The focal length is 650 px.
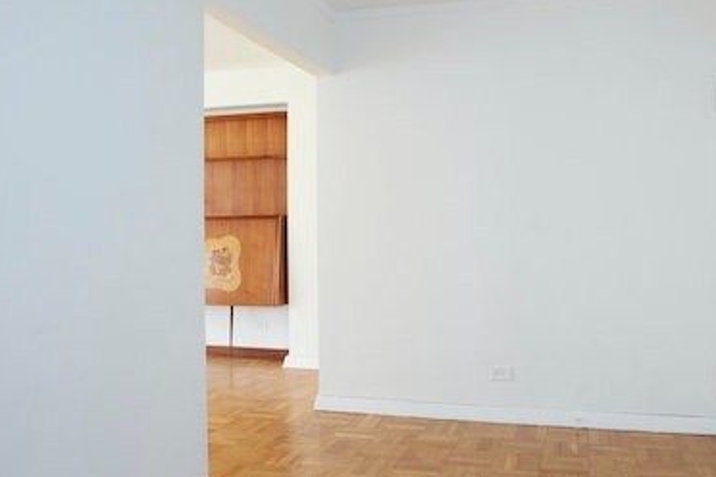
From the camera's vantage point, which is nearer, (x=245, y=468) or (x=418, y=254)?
(x=245, y=468)

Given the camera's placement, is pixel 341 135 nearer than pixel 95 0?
No

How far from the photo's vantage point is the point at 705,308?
11.3 ft

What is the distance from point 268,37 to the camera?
325 centimetres

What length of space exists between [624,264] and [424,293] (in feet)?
3.86

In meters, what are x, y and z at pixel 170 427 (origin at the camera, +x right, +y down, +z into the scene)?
(-0.69, 0.70, 2.51)

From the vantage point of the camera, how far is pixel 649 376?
355cm

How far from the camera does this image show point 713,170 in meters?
3.42

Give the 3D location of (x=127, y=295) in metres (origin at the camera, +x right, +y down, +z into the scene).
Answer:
(-0.78, 0.19, 2.30)

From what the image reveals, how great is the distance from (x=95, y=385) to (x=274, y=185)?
3751mm

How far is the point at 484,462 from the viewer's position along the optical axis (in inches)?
124

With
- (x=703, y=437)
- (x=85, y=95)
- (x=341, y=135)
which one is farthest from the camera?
(x=341, y=135)

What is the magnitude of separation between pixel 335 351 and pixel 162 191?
1971 mm

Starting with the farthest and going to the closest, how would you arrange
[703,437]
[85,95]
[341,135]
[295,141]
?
1. [295,141]
2. [341,135]
3. [703,437]
4. [85,95]

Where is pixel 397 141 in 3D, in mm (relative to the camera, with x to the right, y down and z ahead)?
(251, -601, 3995)

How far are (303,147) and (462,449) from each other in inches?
119

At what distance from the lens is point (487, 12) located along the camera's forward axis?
379 centimetres

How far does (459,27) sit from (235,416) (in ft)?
8.97

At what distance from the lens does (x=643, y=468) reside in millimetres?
2993

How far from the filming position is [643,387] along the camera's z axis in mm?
3559

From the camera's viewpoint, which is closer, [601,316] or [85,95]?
[85,95]

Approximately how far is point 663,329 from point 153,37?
116 inches

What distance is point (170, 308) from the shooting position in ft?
8.27
